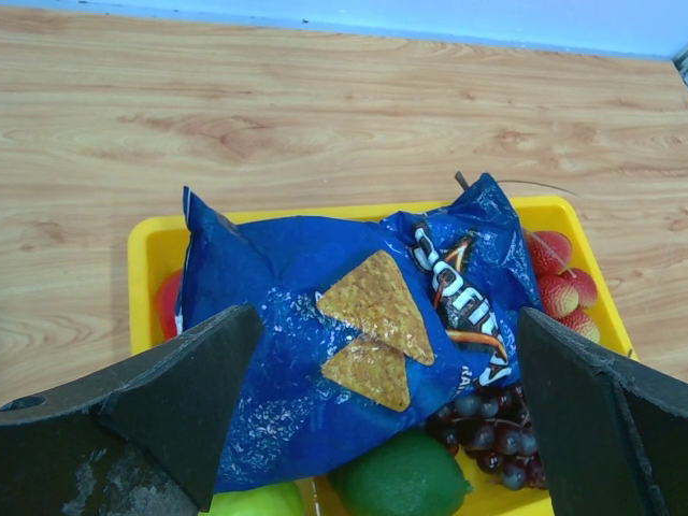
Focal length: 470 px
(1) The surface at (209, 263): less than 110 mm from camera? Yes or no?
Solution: no
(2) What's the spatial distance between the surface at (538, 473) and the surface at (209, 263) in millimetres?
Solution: 270 mm
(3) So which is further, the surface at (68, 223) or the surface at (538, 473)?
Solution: the surface at (68, 223)
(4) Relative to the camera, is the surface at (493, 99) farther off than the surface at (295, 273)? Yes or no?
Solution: yes
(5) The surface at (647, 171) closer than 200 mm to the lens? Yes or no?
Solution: no
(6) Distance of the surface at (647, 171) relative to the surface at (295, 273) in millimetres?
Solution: 521 mm
